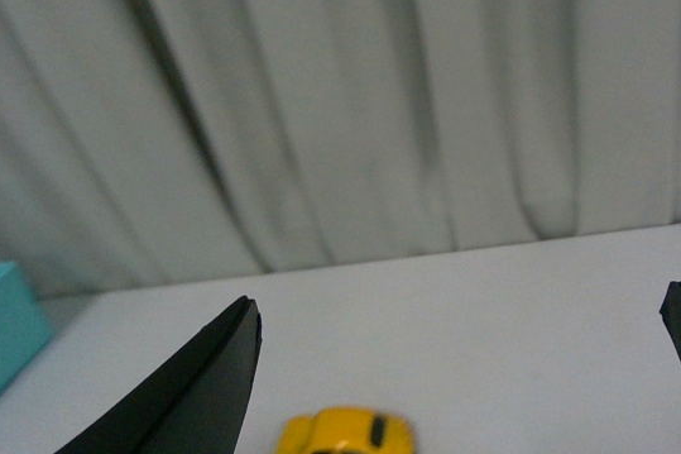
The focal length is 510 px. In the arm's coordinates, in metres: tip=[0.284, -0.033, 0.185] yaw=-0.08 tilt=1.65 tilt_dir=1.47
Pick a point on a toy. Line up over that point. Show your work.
Toy: pixel (345, 444)
Spot straight below the gripper: below the image
Error right in the image ~ -0.097 m
Error up in the image ~ 0.163 m
Image right, in the arm's axes = (cos(yaw), sin(yaw)) = (cos(-0.08), sin(-0.08)) = (0.997, -0.080)
Image up, in the arm's axes = (-sin(yaw), cos(yaw)) = (0.080, 0.997)
Move = error right * image right + error up * image up = -0.097 * (0.997, -0.080) + 0.163 * (0.080, 0.997) = (-0.084, 0.170) m
Target = tip + move = (0.284, -0.033) + (-0.084, 0.170) = (0.200, 0.137) m
Distance to move = sqrt((-0.084)**2 + 0.170**2) = 0.190 m
Lined up to begin with (within 0.02 m)? 0.190 >= 0.02, so no
